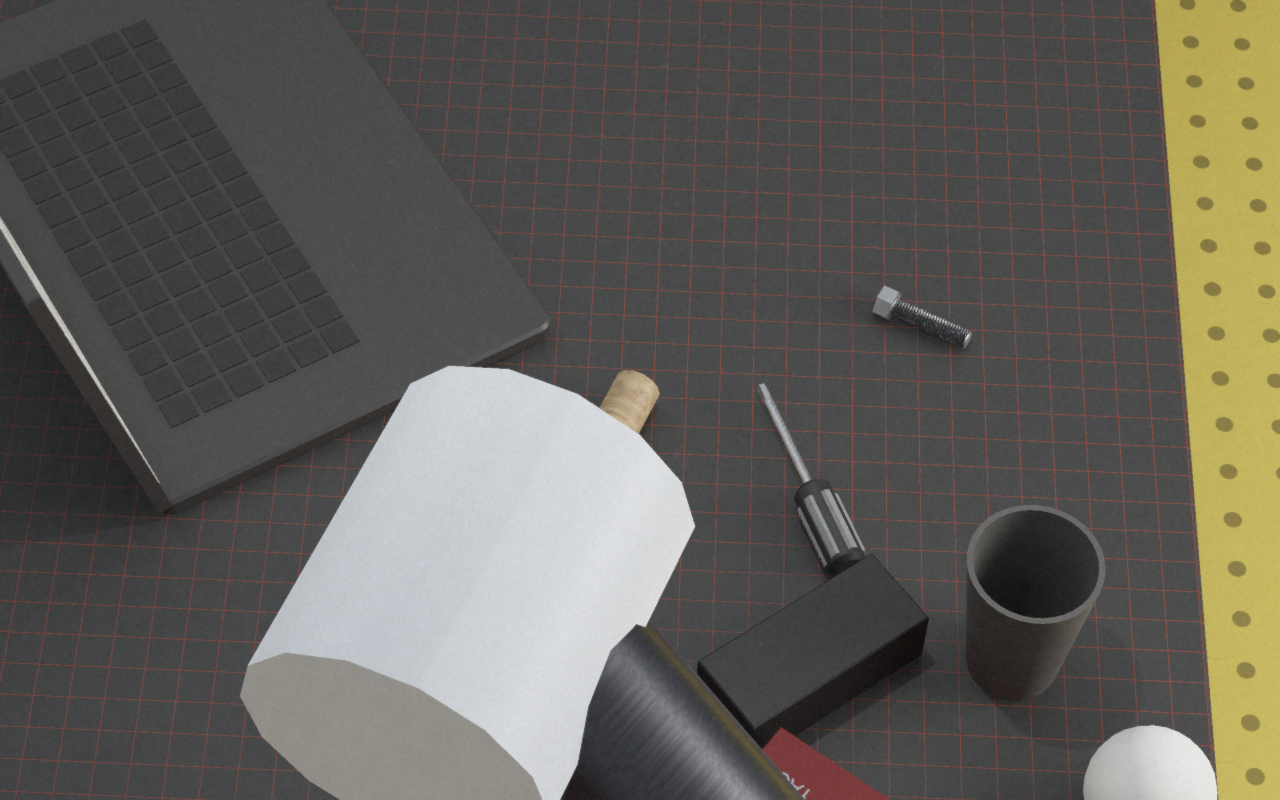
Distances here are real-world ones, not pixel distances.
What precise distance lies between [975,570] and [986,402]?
0.166 meters

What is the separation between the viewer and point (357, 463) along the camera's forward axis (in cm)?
155.5

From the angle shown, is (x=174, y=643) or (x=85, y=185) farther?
(x=85, y=185)

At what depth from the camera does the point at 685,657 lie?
1493 millimetres

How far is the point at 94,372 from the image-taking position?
1.570 meters

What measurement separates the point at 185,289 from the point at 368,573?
747 mm

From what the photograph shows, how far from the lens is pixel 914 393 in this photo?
158.7cm

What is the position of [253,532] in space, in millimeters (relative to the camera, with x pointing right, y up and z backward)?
(-200, -68, -1530)

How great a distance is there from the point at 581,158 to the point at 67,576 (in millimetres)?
380

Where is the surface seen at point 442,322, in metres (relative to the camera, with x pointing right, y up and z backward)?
(-0.106, 0.042, -1.592)

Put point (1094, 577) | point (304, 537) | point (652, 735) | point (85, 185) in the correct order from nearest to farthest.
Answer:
1. point (652, 735)
2. point (1094, 577)
3. point (304, 537)
4. point (85, 185)

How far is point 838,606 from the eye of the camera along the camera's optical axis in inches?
57.74

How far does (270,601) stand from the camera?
4.944 ft

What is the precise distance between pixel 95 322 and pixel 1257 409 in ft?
3.576

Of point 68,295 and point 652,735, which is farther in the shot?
point 68,295

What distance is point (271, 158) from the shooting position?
1.654m

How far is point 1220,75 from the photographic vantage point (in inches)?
100.05
